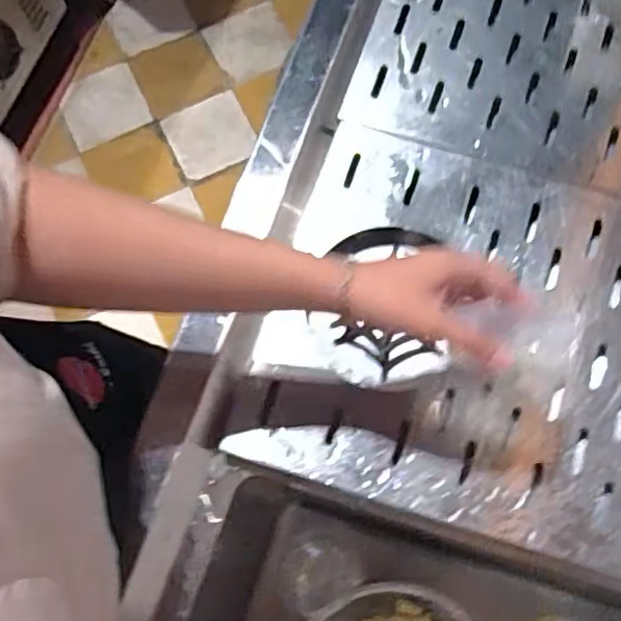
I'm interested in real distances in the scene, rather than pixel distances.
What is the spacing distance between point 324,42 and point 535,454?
1.423 ft

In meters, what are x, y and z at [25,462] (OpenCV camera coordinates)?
(-0.109, 0.061, 0.253)

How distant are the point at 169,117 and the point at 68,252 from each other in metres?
1.275

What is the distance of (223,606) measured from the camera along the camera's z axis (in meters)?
0.735

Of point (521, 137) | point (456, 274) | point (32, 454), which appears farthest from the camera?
point (521, 137)

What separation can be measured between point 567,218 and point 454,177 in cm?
10.7

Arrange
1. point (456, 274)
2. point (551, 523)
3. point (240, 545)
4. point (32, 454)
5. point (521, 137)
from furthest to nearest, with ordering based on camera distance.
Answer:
point (240, 545) > point (521, 137) > point (551, 523) > point (456, 274) > point (32, 454)

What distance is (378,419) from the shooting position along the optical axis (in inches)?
19.93

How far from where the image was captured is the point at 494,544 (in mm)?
475

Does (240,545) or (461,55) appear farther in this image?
(240,545)

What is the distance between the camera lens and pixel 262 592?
28.96 inches

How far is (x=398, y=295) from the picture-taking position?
411 mm

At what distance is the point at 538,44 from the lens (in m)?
0.626

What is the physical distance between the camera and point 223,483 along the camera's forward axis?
51.9 cm

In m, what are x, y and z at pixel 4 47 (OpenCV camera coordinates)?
(-0.624, -0.534, 1.456)

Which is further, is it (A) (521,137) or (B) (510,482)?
(A) (521,137)

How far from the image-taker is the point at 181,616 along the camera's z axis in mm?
486

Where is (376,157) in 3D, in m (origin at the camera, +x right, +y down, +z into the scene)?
(0.063, -0.135, 0.592)

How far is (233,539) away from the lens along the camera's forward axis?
75.1cm

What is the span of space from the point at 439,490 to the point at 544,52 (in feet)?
1.417

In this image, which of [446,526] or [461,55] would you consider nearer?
[446,526]

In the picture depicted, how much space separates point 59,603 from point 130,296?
0.205 m

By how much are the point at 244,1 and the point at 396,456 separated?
1558 mm
